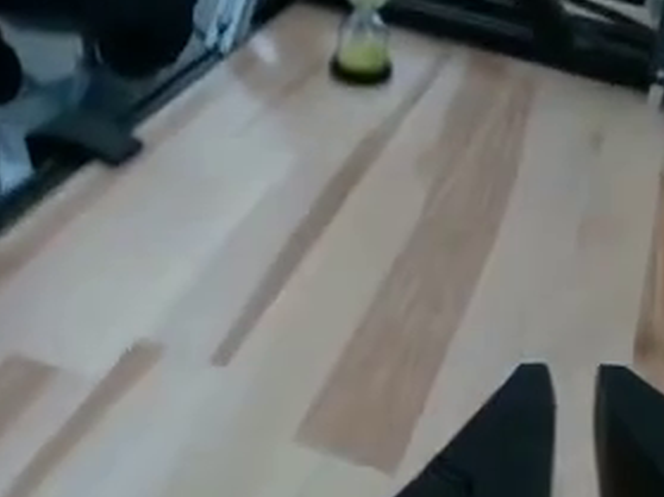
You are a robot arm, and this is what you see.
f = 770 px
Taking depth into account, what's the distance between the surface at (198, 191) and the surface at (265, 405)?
160 mm
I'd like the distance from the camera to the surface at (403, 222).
448 mm
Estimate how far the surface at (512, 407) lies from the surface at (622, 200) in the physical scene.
420 mm
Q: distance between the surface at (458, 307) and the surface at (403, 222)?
74 mm
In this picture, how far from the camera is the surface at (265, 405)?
346 mm
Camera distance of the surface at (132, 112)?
519 mm
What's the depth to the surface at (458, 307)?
395 mm
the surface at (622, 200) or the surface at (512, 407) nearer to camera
the surface at (512, 407)
